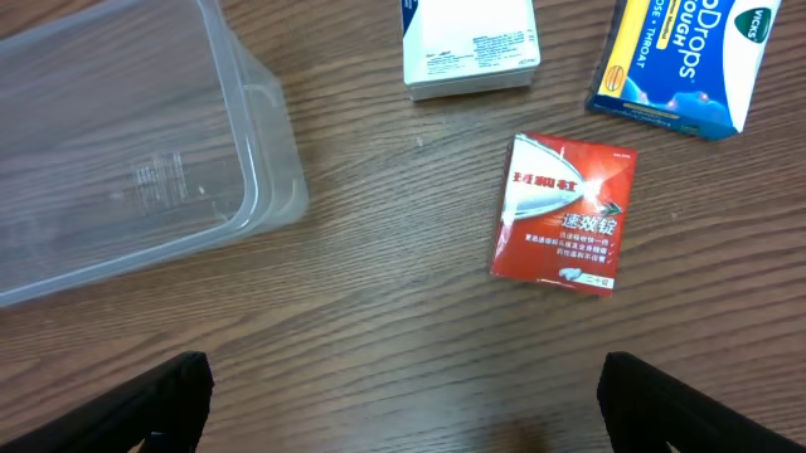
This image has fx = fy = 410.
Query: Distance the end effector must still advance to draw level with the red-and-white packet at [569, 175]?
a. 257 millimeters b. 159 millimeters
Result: b. 159 millimeters
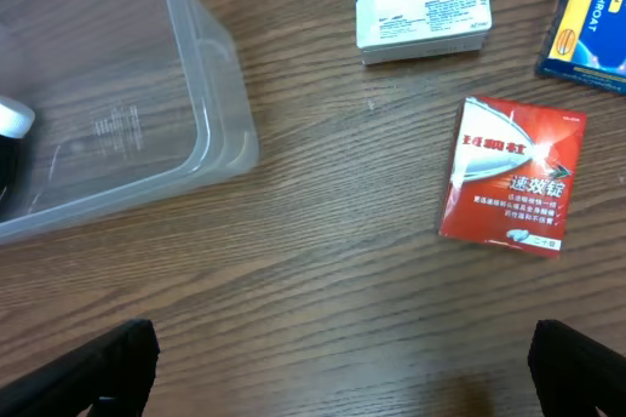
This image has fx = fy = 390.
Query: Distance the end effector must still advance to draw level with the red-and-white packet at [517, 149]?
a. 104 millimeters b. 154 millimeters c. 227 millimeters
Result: b. 154 millimeters
